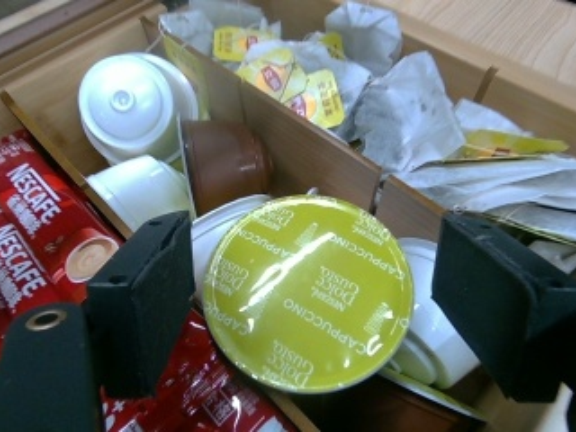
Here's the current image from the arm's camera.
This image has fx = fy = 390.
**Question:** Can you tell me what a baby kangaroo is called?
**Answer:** A joey.

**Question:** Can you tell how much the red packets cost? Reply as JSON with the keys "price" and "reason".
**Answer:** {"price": null, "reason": "I can't tell the price from the photo."}

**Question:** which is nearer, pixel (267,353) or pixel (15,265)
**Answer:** pixel (267,353)

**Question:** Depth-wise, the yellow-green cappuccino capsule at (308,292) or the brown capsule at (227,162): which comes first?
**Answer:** the yellow-green cappuccino capsule

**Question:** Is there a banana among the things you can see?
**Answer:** No, there isn't.

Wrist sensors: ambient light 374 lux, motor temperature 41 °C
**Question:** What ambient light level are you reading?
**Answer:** 374 lux

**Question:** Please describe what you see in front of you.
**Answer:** I see a wooden box divided into compartments holding drink supplies. There are red packets on the left, coffee capsules in the middle, and paper sachets with yellow tags at the back right. My dark gripper fingers are on either side of a capsule with a yellow-green lid.

